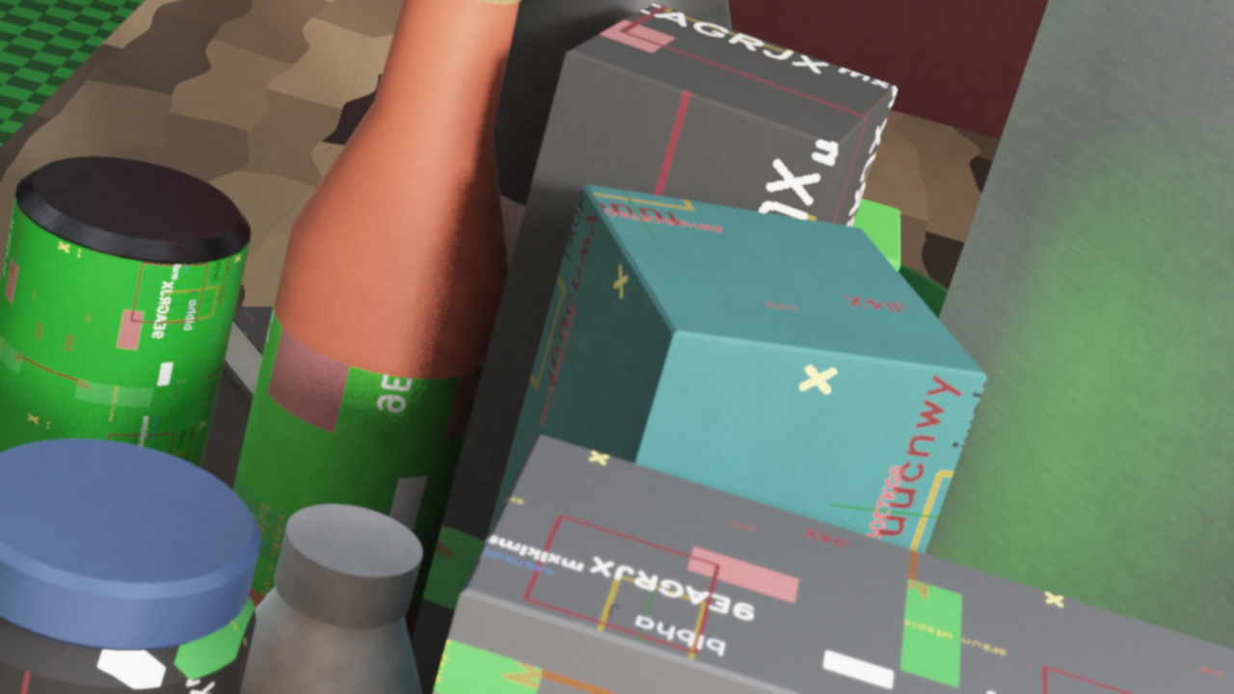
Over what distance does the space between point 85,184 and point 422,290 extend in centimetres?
11.7

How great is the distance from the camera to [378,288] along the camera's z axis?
0.586 m

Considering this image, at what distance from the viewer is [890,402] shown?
45.9cm

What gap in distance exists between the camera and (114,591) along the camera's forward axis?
0.416 m

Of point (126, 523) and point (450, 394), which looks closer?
point (126, 523)

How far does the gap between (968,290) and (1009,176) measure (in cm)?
3.7

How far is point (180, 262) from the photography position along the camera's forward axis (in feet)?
2.034

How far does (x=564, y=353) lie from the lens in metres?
0.501

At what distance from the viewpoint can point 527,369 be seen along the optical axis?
562mm

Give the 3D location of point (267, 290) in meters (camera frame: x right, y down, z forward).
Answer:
(-0.140, -0.023, 0.911)

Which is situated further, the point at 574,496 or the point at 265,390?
the point at 265,390

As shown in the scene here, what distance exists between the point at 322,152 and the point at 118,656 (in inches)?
26.17

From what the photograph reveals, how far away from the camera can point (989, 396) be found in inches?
26.15

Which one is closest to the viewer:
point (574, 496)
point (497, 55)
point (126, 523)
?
point (574, 496)

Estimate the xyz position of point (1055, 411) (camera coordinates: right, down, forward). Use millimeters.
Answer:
(122, 18, 637)

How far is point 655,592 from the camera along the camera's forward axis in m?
0.370

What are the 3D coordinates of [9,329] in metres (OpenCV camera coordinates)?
(-0.169, -0.005, 0.634)

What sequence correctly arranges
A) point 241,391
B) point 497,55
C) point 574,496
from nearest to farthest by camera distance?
point 574,496
point 497,55
point 241,391

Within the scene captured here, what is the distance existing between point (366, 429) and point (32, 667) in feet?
0.625

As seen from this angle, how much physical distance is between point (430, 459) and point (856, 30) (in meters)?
0.820

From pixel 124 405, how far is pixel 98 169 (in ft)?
0.233

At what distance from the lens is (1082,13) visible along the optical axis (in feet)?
2.087
